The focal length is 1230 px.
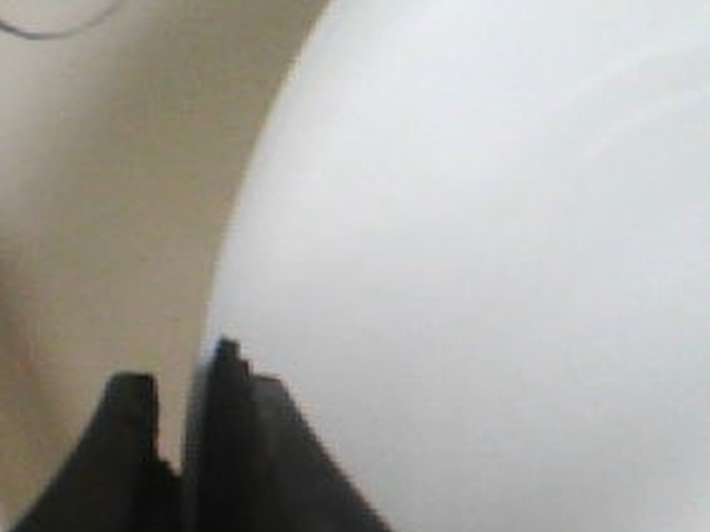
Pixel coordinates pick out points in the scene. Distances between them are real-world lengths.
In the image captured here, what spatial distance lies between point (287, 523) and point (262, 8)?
0.115 meters

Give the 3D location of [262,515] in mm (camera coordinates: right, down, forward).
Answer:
(-7, 19, 94)

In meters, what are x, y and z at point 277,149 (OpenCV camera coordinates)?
(-0.009, -0.014, 0.145)

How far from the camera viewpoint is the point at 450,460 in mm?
167

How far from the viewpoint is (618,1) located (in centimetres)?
16.7

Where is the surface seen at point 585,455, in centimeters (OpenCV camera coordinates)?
(3.1, 2.6, 17.8)

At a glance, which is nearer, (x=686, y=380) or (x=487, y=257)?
(x=487, y=257)

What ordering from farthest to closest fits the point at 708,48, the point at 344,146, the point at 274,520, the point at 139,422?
the point at 708,48 > the point at 344,146 > the point at 139,422 > the point at 274,520

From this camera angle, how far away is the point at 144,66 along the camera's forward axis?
18.4 cm

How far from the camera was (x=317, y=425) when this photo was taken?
0.512 ft

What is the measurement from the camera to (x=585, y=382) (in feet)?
0.578

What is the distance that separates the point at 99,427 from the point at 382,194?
56 mm

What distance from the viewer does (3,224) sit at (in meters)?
0.176

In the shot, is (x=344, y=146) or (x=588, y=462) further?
(x=588, y=462)

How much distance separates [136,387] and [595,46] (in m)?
0.082

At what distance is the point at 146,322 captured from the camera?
182mm

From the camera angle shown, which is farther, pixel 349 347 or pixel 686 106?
pixel 686 106

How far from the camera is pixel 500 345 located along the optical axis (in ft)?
0.551

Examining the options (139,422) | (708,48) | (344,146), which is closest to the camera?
(139,422)

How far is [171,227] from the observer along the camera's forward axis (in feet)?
0.604

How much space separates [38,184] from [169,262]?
0.075 ft

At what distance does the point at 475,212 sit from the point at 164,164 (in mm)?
50
